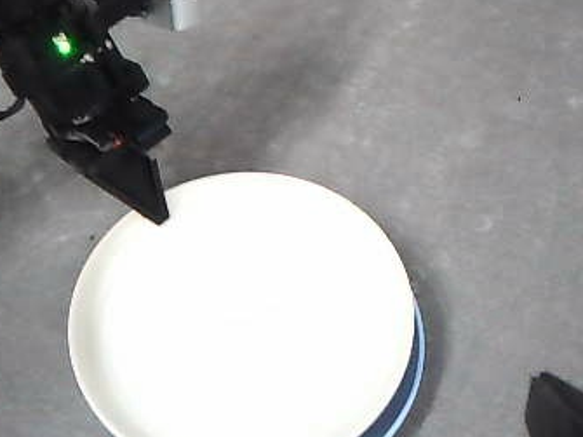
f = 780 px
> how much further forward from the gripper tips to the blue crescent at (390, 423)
10.5 inches.
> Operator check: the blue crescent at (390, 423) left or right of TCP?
Looks like right.
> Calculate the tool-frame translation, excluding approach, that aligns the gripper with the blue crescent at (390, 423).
Shift 3.4 inches right and 7.9 inches down.
